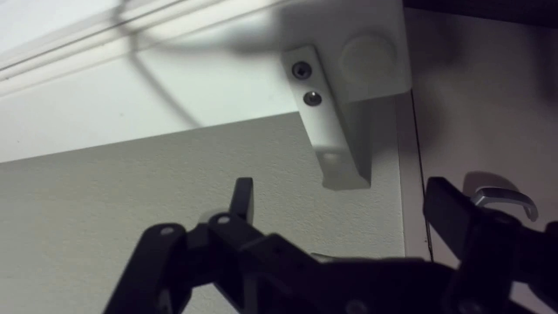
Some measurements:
In terms of distance from the camera, does pixel (296, 131) exceed the lever handle at (505, 196)? Write 1 for yes and 0 for no. Answer: 1
Along the viewing direction, how far away is pixel (499, 166)? Roughly is fine. Tell me briefly. Answer: Relative to the camera, pixel (499, 166) sits at a depth of 68 centimetres.
At what distance from the camera does pixel (100, 174) appear? Roughly is fine. Tell me briefly. Answer: The estimated depth of pixel (100, 174) from the camera is 59 centimetres.
Depth reading at pixel (218, 258)? Roughly is fine. Tell me briefly. Answer: Measured from the camera, pixel (218, 258) is 12 centimetres away.
